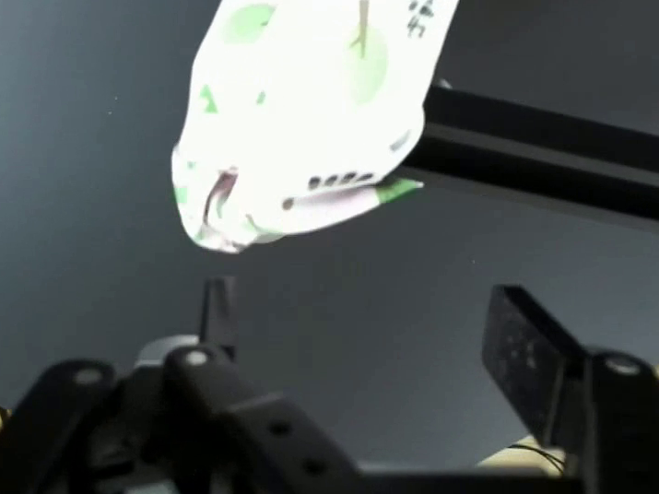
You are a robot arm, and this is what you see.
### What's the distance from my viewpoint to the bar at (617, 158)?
Approximately 197 millimetres.

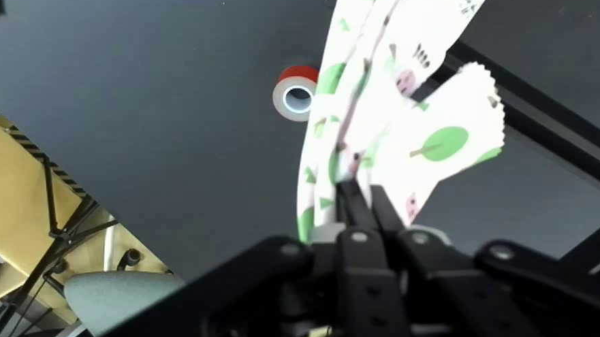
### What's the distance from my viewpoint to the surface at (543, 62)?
Approximately 465 millimetres.

